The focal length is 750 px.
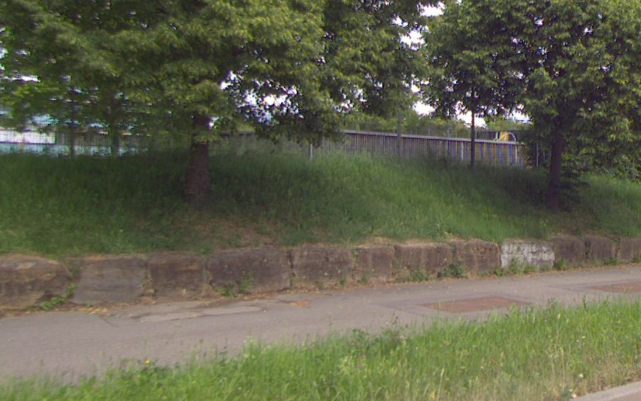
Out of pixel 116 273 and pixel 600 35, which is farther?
pixel 600 35

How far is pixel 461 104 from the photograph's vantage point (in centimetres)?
1717

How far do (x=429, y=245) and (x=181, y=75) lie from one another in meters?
5.58

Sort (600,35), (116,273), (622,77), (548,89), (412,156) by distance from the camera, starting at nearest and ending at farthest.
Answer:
1. (116,273)
2. (622,77)
3. (548,89)
4. (600,35)
5. (412,156)

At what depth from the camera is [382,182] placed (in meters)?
16.6

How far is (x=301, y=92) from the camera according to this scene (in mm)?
11079

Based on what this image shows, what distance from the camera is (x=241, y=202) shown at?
14.2 m

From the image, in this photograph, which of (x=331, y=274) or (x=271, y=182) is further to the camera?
(x=271, y=182)

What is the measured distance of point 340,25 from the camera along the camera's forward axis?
11.7 m

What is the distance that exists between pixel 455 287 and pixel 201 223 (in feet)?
14.4

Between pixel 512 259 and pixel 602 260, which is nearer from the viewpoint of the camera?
pixel 512 259

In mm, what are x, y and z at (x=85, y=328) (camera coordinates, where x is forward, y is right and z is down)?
(9309, -2662, 1421)

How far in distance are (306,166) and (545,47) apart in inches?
241

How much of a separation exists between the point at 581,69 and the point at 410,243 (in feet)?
16.5

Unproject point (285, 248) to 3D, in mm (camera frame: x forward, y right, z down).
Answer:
(12774, -533, 772)

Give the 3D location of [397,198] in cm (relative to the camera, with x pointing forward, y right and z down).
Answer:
(1599, 165, -4)

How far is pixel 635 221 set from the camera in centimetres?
1850

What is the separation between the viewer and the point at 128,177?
14.1 metres

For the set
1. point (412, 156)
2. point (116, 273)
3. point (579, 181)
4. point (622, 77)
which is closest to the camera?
point (116, 273)

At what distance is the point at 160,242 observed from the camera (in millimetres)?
12127

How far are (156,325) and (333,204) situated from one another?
6076 mm

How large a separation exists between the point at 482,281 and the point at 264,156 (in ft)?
18.2

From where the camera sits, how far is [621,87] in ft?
47.8
